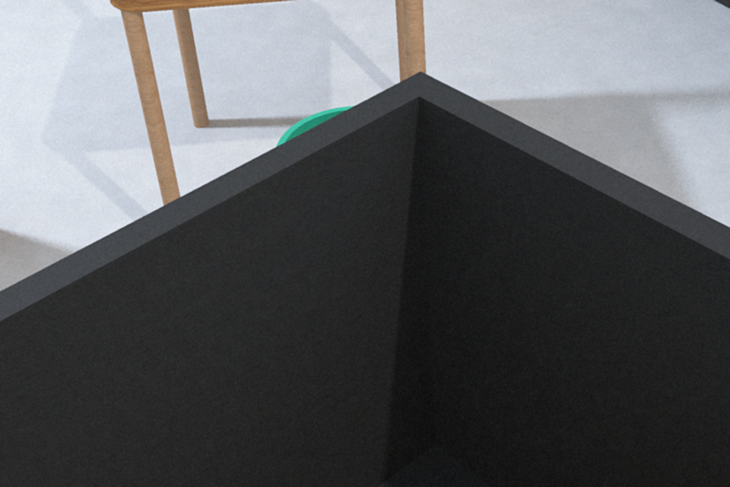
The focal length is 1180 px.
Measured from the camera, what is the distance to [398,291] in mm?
422

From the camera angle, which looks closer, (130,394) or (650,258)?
(650,258)

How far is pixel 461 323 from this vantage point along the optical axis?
0.427m

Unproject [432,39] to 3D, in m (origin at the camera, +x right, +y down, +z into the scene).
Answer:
(0.133, -0.405, 2.346)

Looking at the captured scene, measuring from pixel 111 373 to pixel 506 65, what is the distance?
196.7 cm

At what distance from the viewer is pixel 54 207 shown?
1989mm

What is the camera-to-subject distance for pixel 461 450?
472mm

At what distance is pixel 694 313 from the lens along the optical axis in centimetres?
33.0

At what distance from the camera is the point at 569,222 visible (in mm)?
353

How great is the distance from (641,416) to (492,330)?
0.065 metres

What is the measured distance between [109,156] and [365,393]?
5.693 ft

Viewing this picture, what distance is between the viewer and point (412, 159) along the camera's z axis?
395mm

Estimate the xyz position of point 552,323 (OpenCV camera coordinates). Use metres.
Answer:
(0.061, 0.026, 0.384)

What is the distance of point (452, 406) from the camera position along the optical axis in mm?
462

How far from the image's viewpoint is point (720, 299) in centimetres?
31.9

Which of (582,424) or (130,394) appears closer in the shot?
(130,394)

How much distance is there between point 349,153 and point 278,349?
0.071 m

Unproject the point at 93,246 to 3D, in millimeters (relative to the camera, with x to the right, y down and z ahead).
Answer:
(-76, 1, 333)

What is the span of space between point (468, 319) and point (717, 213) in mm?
1520

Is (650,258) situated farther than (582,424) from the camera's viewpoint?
No

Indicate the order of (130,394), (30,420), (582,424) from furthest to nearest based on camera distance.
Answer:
(582,424), (130,394), (30,420)

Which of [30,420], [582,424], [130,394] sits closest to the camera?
[30,420]

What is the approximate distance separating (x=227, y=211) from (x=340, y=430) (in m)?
0.122
